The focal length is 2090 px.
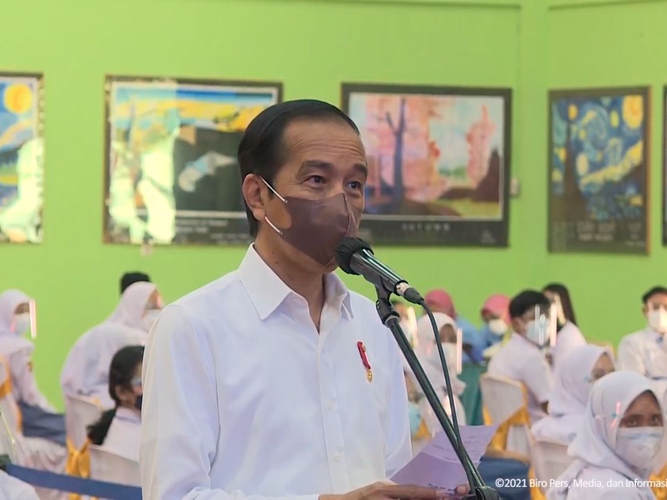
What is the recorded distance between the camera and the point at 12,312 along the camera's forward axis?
1423cm

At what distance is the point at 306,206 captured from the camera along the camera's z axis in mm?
3143

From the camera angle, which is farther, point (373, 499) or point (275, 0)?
point (275, 0)

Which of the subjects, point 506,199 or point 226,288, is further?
point 506,199

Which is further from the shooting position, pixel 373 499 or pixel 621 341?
pixel 621 341

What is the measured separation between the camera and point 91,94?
49.7 ft

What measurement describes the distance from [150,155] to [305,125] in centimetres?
1215

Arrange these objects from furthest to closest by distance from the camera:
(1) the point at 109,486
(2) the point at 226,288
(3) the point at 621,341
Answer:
(3) the point at 621,341, (1) the point at 109,486, (2) the point at 226,288

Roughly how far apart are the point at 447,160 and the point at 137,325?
3.48m

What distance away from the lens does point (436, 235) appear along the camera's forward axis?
52.7ft

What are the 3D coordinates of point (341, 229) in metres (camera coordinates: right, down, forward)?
(0.01, -0.03, 3.10)

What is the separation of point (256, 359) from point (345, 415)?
18cm

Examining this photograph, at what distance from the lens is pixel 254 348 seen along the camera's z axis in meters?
3.13

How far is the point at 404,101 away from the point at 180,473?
13102 millimetres

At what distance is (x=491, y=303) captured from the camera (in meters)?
16.0

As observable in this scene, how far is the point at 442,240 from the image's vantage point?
1605cm

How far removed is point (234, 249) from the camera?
15446 mm

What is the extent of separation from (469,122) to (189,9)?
7.75 ft

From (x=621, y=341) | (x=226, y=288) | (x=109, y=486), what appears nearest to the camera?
(x=226, y=288)

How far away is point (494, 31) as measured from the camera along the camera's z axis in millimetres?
16167

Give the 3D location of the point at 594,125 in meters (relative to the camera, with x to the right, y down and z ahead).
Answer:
(2.01, -0.96, 16.11)

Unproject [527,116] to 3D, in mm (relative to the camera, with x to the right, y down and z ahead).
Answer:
(1519, -1043, 16336)

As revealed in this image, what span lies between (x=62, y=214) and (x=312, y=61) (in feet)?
7.48
